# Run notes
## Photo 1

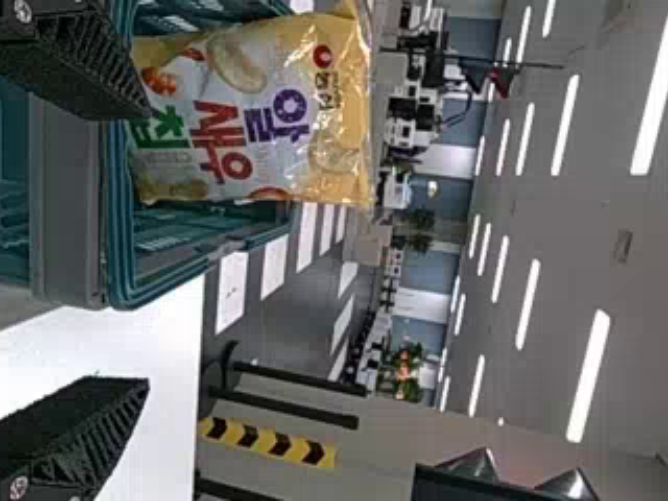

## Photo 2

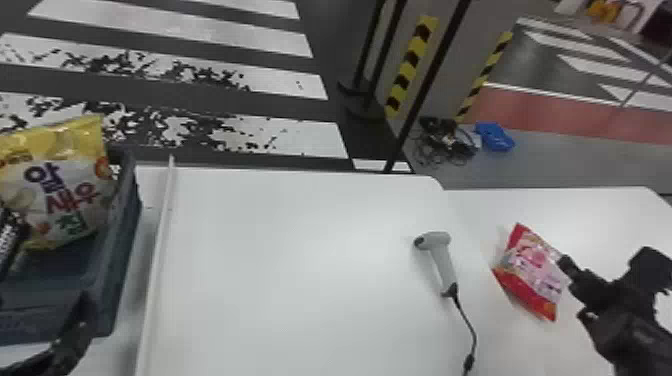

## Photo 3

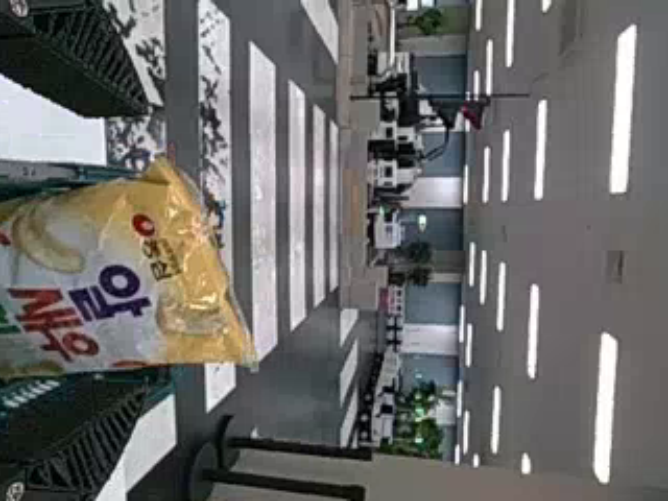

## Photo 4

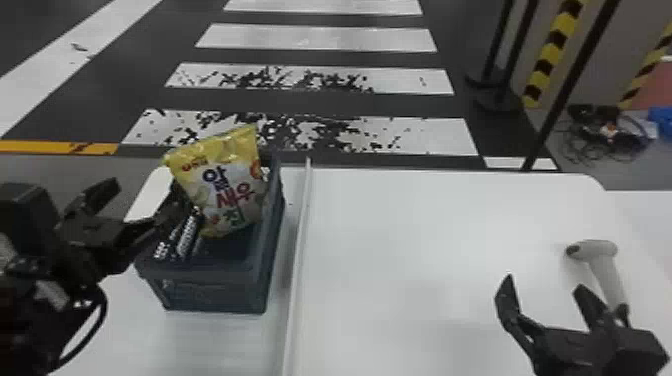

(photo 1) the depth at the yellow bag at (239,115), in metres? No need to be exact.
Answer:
Roughly 0.4 m from the viewpoint.
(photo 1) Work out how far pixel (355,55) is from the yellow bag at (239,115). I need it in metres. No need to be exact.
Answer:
The distance is about 0.1 m.
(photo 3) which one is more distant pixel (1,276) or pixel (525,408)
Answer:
Pixel (525,408) is further away.
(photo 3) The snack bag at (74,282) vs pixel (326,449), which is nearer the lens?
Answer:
That's the snack bag at (74,282).
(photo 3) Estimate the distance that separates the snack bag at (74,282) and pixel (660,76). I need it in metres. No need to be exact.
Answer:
3.8 m
